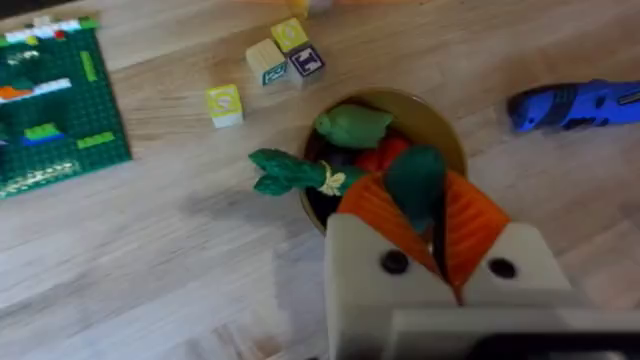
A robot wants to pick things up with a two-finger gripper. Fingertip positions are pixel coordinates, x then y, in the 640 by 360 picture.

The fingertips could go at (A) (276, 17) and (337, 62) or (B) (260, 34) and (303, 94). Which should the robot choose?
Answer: B

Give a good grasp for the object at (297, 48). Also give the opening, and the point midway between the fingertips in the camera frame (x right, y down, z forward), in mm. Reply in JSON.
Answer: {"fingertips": [[264, 33], [302, 93]], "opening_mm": 86, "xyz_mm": [-38, -135, 409]}

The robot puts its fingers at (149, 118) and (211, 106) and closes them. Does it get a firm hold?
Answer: No

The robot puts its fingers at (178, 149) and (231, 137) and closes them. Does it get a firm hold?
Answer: No

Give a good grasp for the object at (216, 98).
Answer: [[199, 115], [250, 106]]

